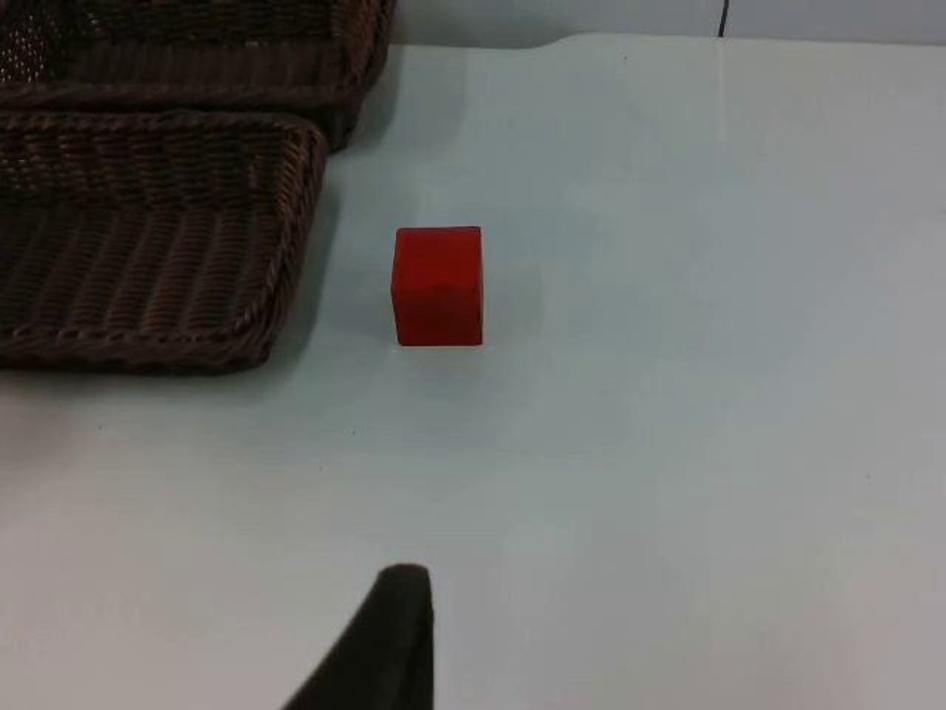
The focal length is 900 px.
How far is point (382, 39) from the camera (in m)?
0.610
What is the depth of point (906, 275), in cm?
54.2
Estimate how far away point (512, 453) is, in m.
0.470
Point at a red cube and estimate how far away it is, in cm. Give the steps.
Pixel: (439, 286)
Endpoints: (436, 228), (436, 345)
Size in pixels = 345 - 228 = 117 px
True size ~ 6.6 cm
Distance from the camera = focal length * true size / size in pixels = 900 * 6.6 / 117 = 50.8 cm
